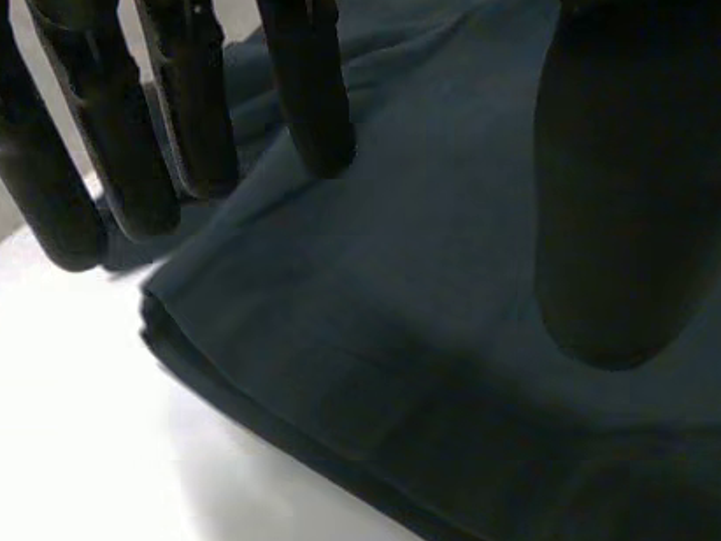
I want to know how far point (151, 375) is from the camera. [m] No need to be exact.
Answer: About 0.29 metres
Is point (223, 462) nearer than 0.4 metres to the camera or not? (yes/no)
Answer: Yes
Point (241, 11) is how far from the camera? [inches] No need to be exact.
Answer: About 28 inches
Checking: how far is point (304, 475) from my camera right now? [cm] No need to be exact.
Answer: About 21 centimetres
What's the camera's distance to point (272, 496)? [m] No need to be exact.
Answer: About 0.21 metres
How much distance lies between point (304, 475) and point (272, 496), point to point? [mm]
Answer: About 12 millimetres
